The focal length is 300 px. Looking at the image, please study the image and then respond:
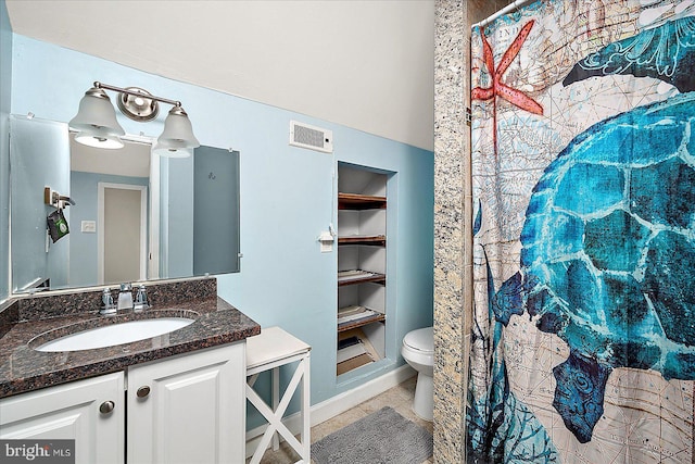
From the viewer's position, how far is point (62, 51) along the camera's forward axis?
1226mm

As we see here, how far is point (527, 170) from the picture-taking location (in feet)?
4.23

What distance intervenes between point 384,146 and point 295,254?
1.15 metres

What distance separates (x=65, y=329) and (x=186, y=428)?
0.59 metres

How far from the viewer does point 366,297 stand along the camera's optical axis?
2773mm

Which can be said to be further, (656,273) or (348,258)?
(348,258)

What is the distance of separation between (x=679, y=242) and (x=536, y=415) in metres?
0.85

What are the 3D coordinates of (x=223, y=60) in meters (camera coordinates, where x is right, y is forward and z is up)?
(-0.63, 1.50, 0.87)

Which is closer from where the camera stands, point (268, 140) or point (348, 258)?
point (268, 140)

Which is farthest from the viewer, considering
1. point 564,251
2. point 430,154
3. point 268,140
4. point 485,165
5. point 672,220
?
point 430,154

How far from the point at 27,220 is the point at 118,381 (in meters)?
0.82

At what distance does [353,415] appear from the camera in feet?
6.91

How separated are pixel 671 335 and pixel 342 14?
1949mm

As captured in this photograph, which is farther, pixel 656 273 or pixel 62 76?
pixel 62 76

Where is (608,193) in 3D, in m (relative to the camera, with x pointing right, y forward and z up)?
(0.97, 1.09, 0.14)

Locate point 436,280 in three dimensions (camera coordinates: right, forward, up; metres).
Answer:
(0.47, 1.58, -0.26)

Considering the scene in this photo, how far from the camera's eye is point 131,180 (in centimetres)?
140

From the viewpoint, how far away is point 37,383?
76 centimetres

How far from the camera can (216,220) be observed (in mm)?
1636

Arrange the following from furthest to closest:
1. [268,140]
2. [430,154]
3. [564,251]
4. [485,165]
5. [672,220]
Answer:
[430,154] > [268,140] > [485,165] > [564,251] > [672,220]

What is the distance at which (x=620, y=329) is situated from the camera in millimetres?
1067

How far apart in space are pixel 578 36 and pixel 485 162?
1.83 feet

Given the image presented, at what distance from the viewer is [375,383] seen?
236 cm
